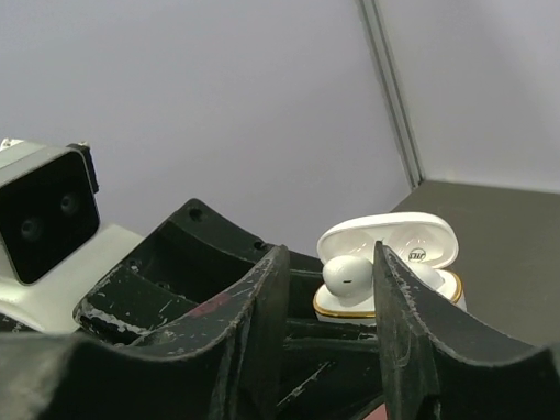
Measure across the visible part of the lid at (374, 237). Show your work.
Actual size ~ 5.1 cm
Edge pixels: (323, 235), (457, 241)
Size in pixels = sqrt((457 - 323)**2 + (241 - 235)**2) = 134 px
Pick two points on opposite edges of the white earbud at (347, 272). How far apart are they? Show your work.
Actual size ~ 1.5 cm
Edge pixels: (347, 255), (347, 298)
Size in pixels = 298 - 255 = 43 px
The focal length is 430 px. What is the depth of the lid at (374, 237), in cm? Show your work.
Depth = focal length * actual size / size in pixels = 430 * 5.1 / 134 = 16.4 cm
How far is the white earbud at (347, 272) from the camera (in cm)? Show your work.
Depth = focal length * actual size / size in pixels = 430 * 1.5 / 43 = 15.0 cm
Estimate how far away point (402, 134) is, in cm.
90.5
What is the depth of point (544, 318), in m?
0.504
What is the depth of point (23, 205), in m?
0.150
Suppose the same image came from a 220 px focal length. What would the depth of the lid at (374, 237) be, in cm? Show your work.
Depth = focal length * actual size / size in pixels = 220 * 5.1 / 134 = 8.4 cm
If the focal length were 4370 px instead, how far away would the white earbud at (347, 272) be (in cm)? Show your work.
Depth = focal length * actual size / size in pixels = 4370 * 1.5 / 43 = 152.4 cm
